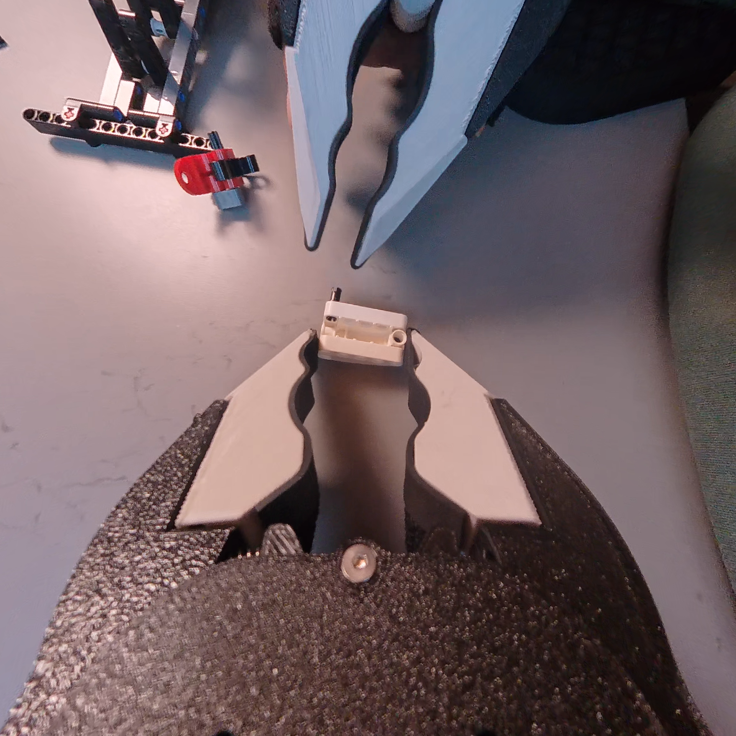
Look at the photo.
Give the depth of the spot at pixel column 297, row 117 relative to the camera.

about 11.3 cm

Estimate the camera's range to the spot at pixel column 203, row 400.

about 14.5 cm

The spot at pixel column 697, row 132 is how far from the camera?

about 18.3 cm

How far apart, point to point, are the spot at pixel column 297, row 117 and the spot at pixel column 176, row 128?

about 9.5 cm

